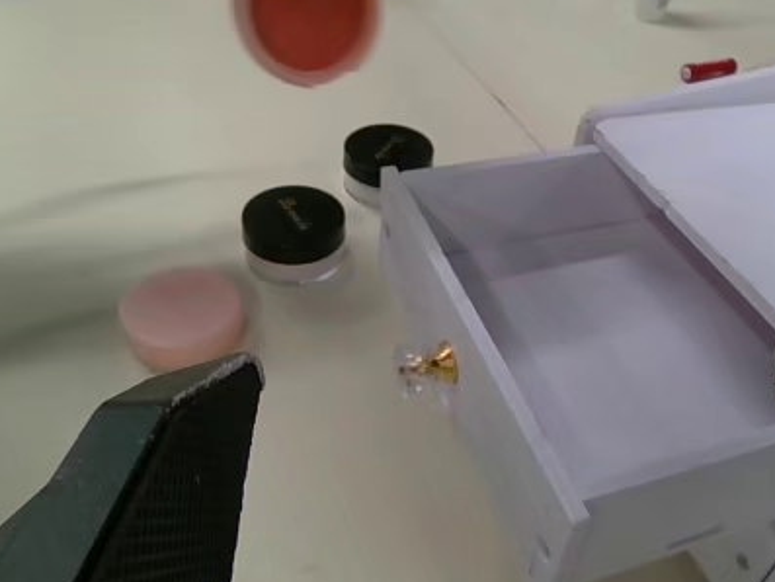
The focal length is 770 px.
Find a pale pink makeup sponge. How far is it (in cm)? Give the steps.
Pixel: (182, 321)
Endpoints: (125, 333), (242, 300)
Size in pixels = √((242 − 125)² + (333 − 300)²) = 122 px
Actual size ≈ 5.5 cm
Depth = focal length × actual size ÷ size in pixels = 770 × 5.5 ÷ 122 = 34.7 cm
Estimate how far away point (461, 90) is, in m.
0.575
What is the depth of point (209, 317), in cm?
36.5
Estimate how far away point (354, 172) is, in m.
0.453
